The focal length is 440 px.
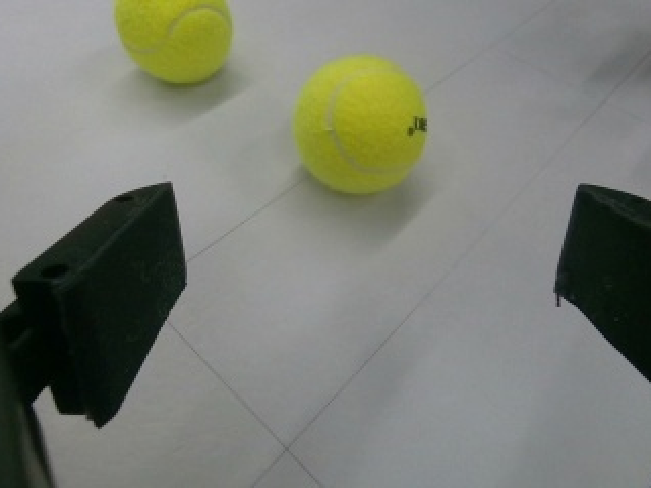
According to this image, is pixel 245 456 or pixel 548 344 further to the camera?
pixel 548 344

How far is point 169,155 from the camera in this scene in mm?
244

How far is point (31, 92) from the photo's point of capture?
26.8cm

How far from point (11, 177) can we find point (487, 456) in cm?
25.5

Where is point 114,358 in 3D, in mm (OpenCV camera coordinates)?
(-35, 19, 74)

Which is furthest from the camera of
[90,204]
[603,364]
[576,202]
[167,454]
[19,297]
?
[90,204]

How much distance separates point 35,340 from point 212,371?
0.114 metres

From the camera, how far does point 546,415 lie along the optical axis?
172 millimetres

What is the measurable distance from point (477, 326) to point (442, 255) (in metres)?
0.039

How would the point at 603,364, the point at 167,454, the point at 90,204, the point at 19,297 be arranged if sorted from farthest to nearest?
the point at 90,204 → the point at 603,364 → the point at 167,454 → the point at 19,297

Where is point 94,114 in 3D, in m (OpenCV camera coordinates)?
(-0.134, -0.075, 0.260)

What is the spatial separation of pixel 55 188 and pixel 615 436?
276 mm

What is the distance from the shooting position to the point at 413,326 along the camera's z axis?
192mm

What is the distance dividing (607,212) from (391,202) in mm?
155

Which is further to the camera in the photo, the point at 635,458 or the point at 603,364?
the point at 603,364

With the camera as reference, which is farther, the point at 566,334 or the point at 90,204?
the point at 90,204

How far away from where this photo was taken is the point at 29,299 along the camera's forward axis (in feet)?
0.211

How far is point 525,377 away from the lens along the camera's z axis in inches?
7.12

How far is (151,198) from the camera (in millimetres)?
89

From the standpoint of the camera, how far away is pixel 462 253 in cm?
21.7

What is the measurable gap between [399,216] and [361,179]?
35mm

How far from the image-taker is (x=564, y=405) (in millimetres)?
174

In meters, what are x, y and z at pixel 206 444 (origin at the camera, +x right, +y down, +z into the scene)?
(-0.042, 0.072, 0.158)
